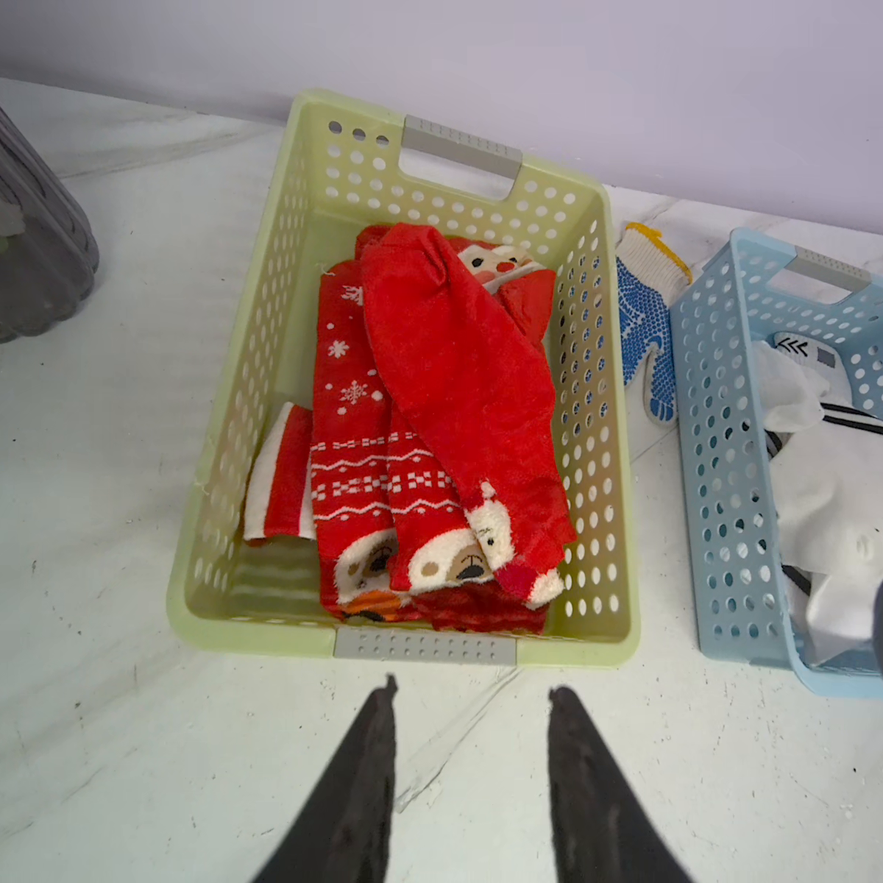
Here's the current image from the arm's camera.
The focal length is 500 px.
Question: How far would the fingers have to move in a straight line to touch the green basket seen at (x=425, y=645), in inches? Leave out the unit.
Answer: 5

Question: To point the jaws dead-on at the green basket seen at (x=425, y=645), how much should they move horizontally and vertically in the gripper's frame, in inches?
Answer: 1 left, 3 down

